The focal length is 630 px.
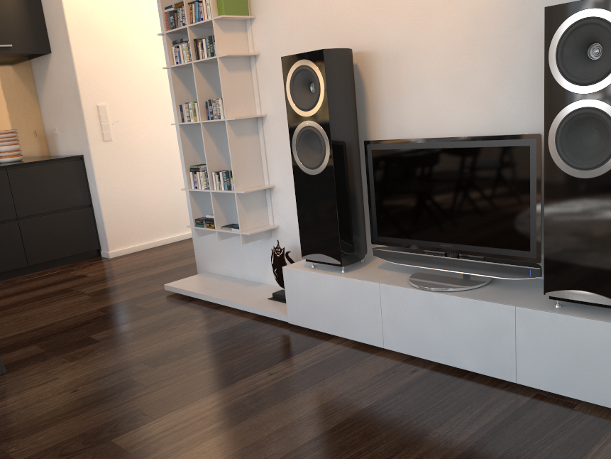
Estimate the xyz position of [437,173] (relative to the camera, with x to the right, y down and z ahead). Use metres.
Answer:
(0.54, -0.23, 2.61)

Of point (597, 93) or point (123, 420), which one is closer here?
point (597, 93)

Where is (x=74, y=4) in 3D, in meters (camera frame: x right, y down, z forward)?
(-1.83, -1.77, 5.11)

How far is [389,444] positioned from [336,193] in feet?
3.97

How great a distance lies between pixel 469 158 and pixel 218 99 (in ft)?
5.28

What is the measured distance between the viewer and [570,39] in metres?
2.01

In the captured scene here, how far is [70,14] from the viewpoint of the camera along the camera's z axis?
201 inches

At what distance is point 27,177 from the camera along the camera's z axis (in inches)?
199

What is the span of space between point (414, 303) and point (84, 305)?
2375 millimetres

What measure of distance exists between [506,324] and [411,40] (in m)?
1.30

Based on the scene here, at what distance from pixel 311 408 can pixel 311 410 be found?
1 cm

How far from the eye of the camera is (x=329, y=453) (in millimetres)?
2016

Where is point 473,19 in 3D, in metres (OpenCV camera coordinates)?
(0.67, -0.83, 2.57)

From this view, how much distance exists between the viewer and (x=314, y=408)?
234cm

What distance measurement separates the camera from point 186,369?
283 centimetres

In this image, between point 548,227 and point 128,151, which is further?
point 128,151

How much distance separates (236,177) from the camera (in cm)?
357

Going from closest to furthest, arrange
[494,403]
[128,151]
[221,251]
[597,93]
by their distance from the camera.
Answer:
[597,93], [494,403], [221,251], [128,151]

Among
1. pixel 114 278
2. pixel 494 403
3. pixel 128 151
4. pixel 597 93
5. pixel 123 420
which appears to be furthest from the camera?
pixel 128 151

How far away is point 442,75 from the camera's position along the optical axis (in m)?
2.72

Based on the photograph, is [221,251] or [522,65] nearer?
[522,65]

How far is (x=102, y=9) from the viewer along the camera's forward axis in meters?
5.28

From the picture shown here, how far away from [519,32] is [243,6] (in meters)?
1.59
